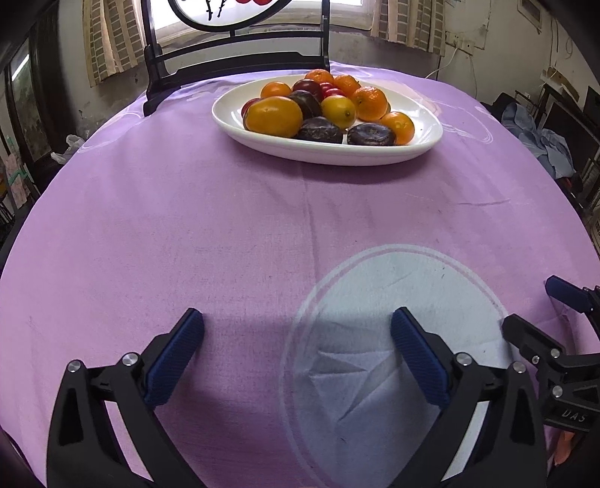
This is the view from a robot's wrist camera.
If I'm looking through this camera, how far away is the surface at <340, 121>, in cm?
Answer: approx. 19.2 centimeters
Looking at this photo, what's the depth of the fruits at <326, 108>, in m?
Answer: approx. 0.191 meters
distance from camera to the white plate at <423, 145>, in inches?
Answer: approx. 5.8 inches
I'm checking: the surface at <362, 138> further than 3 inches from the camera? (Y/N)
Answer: Y
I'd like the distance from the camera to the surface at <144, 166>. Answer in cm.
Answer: approx. 19.5 centimeters
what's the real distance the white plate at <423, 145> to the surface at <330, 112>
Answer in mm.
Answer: approx. 92 millimeters
